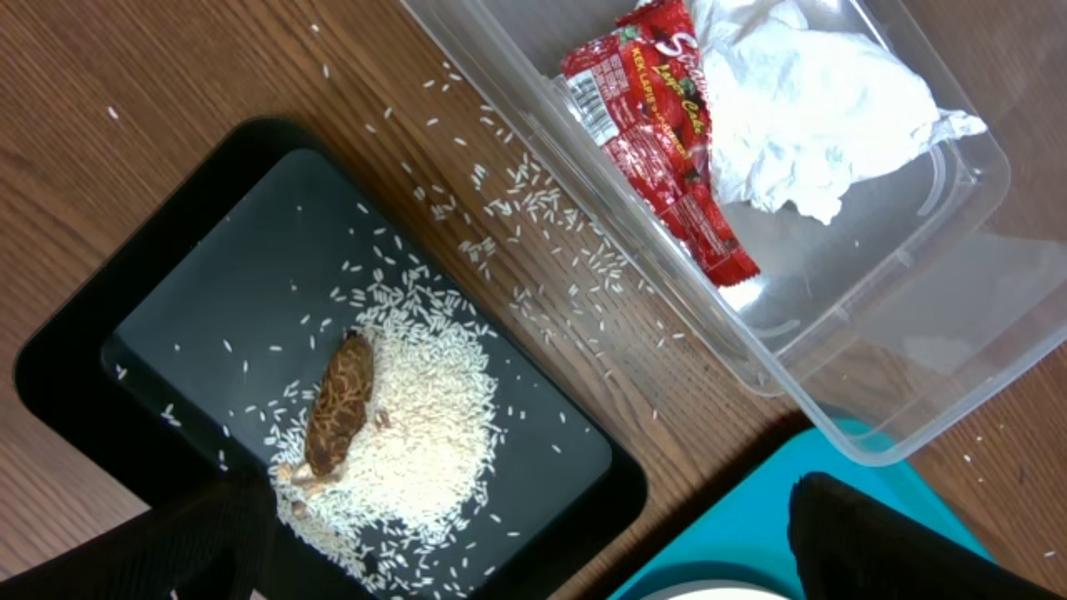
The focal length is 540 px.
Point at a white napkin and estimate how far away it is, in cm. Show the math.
Location: (827, 115)
Opposite edges: (711, 112), (964, 112)
Size in pixels = 964 - 711 = 253 px
Actual size: about 11.3 cm
Depth = focal length * actual size / size in pixels = 540 * 11.3 / 253 = 24.1 cm
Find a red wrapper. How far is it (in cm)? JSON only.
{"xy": [636, 75], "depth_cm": 24.5}
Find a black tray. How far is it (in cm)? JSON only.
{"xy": [572, 494], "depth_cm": 32.0}
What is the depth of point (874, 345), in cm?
27.8
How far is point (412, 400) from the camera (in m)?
0.299
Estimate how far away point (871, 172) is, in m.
0.242
